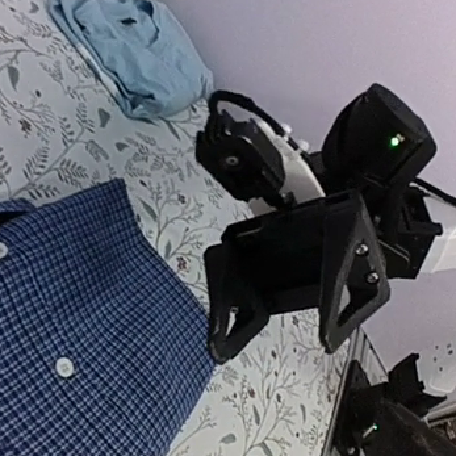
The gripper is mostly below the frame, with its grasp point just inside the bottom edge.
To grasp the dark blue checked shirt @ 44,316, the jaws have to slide left.
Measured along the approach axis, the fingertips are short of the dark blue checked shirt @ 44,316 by 15 cm.
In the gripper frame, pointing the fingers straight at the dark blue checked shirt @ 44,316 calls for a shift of 9 cm to the left and 9 cm down.
